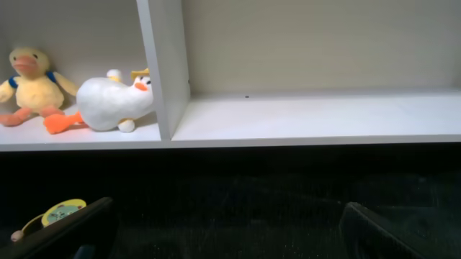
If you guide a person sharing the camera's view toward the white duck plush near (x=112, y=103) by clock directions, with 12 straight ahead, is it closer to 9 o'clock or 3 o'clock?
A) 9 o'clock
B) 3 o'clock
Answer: A)
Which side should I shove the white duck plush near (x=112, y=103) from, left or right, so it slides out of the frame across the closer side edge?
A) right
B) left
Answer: A)
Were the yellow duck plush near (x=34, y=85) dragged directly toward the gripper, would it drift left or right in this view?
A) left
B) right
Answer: B)
